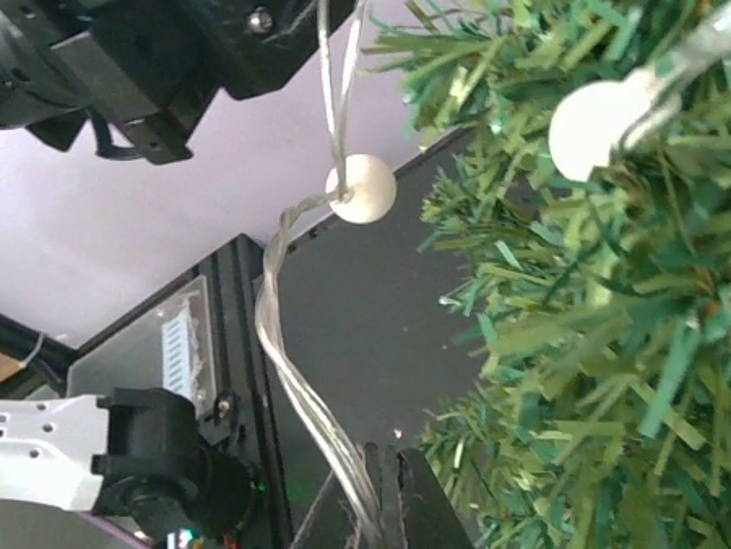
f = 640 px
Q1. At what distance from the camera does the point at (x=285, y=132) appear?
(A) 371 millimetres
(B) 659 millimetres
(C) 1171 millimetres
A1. (B)

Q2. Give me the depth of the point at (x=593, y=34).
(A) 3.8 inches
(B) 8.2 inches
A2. (A)

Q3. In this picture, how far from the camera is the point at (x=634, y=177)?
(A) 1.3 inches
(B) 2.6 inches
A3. (B)

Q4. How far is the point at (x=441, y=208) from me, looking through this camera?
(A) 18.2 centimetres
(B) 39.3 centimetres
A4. (A)

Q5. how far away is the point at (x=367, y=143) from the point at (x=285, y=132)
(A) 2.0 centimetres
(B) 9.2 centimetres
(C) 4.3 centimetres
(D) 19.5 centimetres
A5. (B)

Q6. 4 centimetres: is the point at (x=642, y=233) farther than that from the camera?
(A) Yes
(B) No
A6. (A)

